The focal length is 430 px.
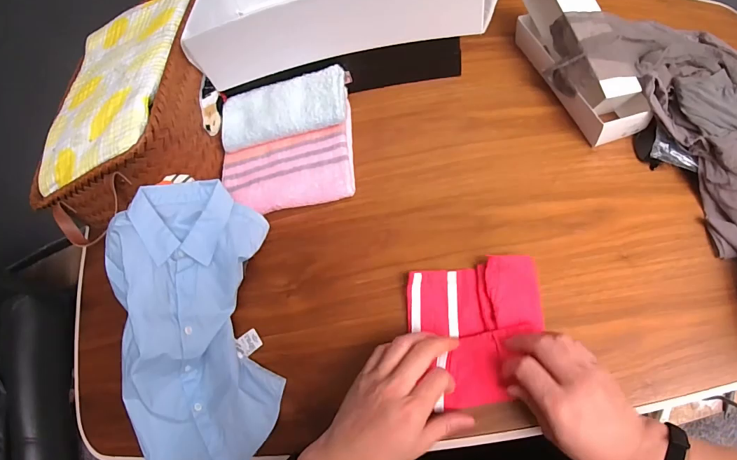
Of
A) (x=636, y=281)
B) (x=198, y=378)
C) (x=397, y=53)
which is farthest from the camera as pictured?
(x=397, y=53)

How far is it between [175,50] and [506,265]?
0.504 m

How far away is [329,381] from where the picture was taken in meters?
0.466

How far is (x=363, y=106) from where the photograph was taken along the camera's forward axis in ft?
2.023

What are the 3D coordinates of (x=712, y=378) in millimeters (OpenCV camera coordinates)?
(399, 161, 361)

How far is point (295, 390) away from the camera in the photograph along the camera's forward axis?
1.554 feet

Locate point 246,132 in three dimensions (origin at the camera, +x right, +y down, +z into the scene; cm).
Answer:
(-17.2, -13.8, 57.1)

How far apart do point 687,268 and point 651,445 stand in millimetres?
253

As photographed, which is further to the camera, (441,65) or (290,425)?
(441,65)

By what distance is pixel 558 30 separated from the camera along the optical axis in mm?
487

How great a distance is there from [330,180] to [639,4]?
66.4 centimetres

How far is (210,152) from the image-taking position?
0.567m

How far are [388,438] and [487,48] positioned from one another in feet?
1.833

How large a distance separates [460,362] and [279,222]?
0.971 ft

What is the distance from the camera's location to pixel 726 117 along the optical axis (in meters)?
0.398

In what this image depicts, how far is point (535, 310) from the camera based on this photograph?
0.431 meters

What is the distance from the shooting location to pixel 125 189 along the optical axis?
496 mm

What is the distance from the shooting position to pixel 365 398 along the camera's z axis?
1.208 feet

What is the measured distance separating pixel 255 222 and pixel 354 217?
12.4cm

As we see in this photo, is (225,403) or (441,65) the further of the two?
(441,65)

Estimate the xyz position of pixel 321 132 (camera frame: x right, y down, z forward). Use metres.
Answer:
(-0.067, -0.132, 0.574)

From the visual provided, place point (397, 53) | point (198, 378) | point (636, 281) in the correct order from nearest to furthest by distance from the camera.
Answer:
point (636, 281), point (198, 378), point (397, 53)
